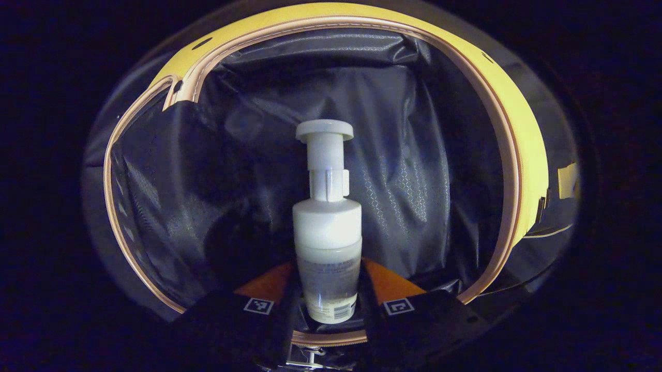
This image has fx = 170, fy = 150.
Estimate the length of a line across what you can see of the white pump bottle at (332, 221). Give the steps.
Physical span ~ 3.9 cm
Opposite edges: (293, 222), (361, 221)
Span in the image = sqrt((361 - 293)**2 + (222 - 221)**2) = 68 px
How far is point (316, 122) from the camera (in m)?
0.087
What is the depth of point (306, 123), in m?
0.088
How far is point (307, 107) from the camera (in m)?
0.131
